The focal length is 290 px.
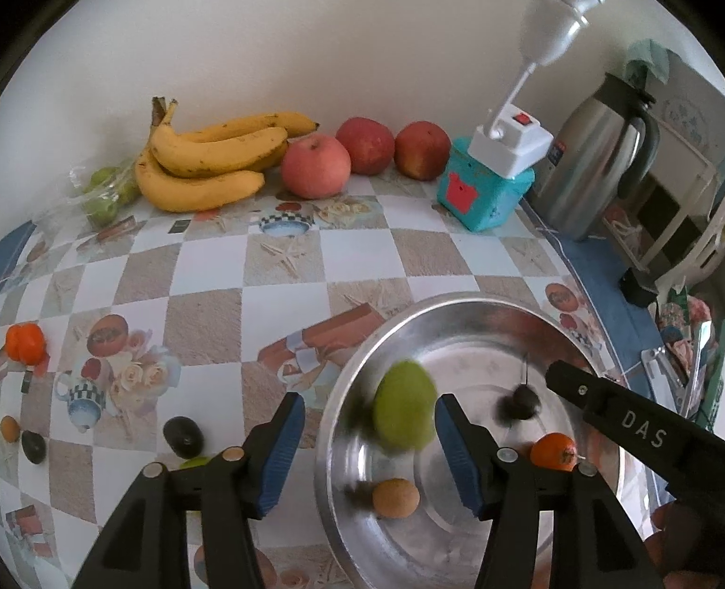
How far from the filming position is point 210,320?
0.630 feet

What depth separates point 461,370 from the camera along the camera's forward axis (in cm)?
19.5

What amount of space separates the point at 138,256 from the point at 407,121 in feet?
1.25

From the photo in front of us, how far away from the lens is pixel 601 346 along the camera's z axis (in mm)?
228

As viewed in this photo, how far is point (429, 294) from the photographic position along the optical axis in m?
0.23

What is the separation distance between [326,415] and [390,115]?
389 millimetres

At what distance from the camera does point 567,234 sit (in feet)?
1.14

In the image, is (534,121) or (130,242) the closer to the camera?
(534,121)

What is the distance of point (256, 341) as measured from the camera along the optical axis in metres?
0.19

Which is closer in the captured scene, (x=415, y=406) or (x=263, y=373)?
(x=415, y=406)

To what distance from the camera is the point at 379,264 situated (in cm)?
24.4

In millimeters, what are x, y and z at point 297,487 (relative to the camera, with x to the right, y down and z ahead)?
(-39, 111, 138)

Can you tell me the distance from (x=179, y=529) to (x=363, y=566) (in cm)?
9.8

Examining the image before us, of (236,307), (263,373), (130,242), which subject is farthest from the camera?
(130,242)

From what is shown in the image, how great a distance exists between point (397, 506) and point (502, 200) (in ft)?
0.93

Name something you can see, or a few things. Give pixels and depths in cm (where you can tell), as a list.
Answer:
- tan round fruit (395, 498): 12.4 cm
- teal box (484, 189): 25.5 cm
- green fruit (403, 405): 14.1 cm
- steel jug (597, 156)
- steel bowl (461, 320): 19.8 cm
- checked tablecloth (287, 259): 23.4 cm

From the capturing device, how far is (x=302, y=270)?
0.23 meters

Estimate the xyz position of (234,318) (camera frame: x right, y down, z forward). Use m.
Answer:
(-0.093, 0.016, 0.196)
